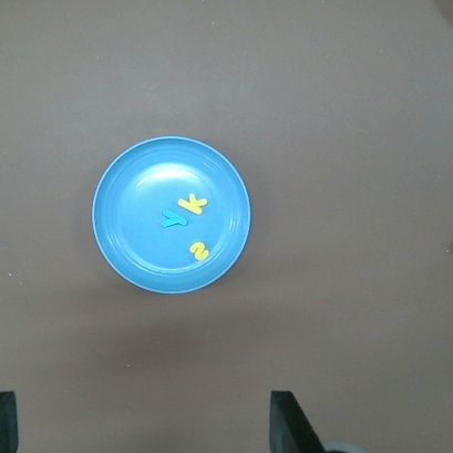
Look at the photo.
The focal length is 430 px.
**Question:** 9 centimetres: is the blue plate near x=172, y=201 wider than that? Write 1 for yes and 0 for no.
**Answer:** 1

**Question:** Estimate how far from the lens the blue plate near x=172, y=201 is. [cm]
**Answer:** 55.2 centimetres

